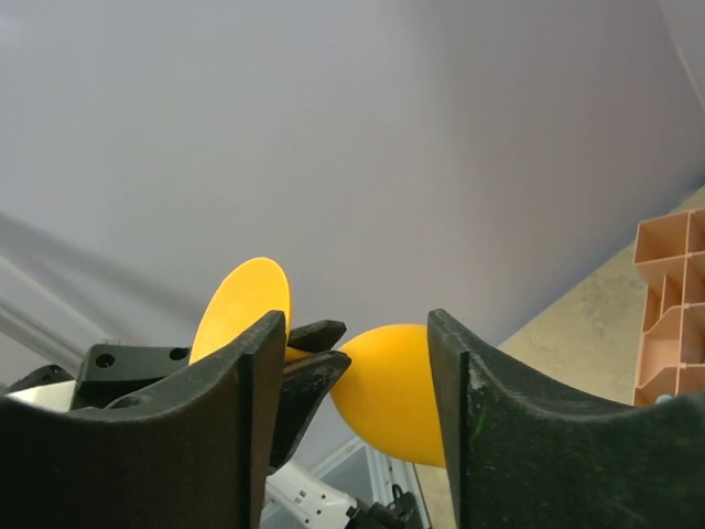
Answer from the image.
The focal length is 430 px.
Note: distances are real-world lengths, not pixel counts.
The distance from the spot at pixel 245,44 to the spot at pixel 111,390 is 54.4 cm.
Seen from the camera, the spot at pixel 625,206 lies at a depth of 74.3 cm.
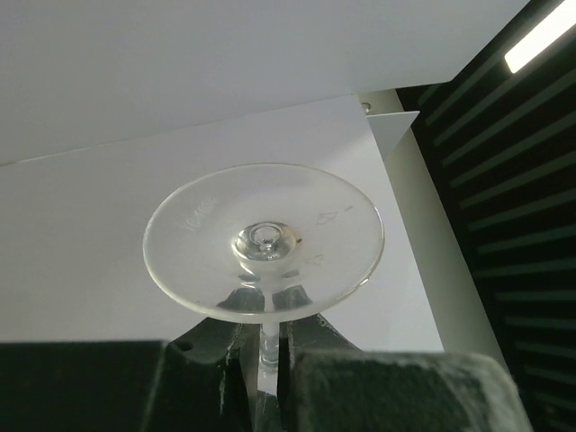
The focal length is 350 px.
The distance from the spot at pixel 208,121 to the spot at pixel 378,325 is 57.7 cm.
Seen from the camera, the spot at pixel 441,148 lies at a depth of 229.9 cm.
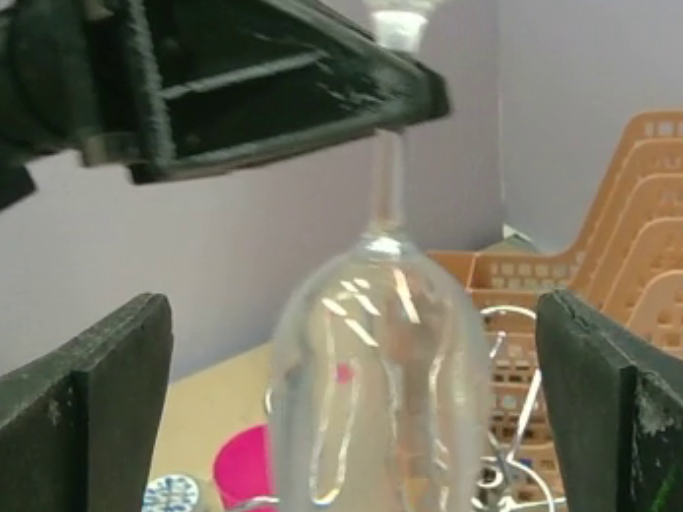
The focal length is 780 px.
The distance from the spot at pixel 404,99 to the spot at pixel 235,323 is 83.0 cm.
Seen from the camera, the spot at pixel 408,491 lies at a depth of 21.3 cm.
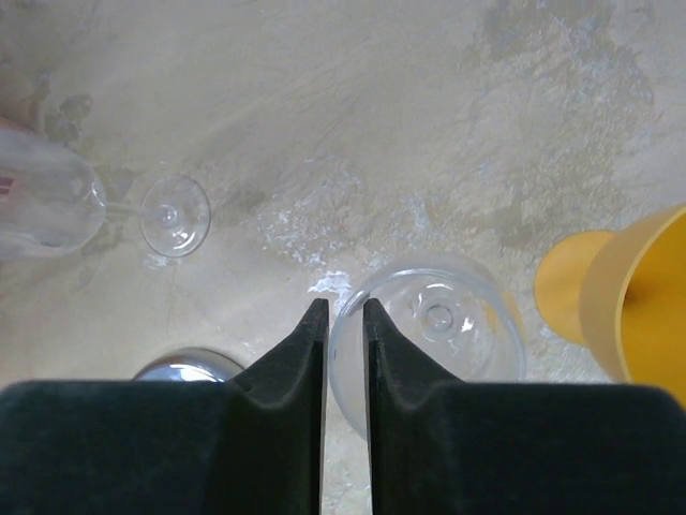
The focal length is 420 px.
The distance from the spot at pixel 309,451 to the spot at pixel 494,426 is 5.1 cm.
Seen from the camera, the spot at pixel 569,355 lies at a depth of 27.4 cm.
